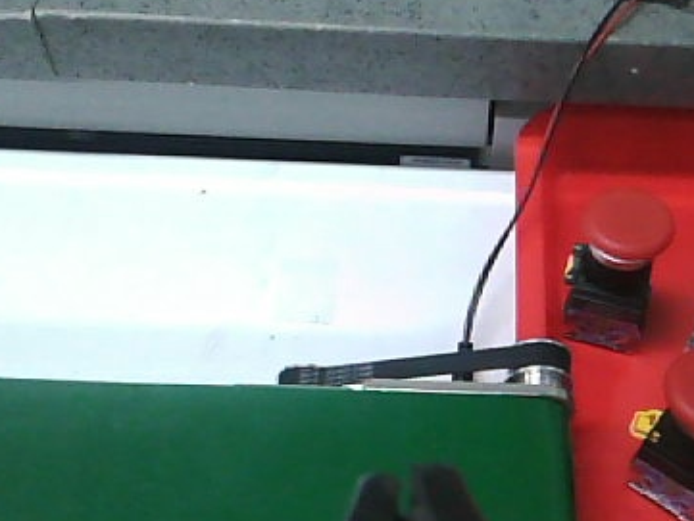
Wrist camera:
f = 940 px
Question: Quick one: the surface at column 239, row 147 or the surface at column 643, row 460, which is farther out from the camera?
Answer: The surface at column 239, row 147.

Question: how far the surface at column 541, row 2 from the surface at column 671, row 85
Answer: About 74 millimetres.

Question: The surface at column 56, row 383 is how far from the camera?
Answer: About 361 millimetres.

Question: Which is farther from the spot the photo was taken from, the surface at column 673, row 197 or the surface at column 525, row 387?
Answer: The surface at column 673, row 197.

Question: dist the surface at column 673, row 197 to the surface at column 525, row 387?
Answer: About 200 millimetres.

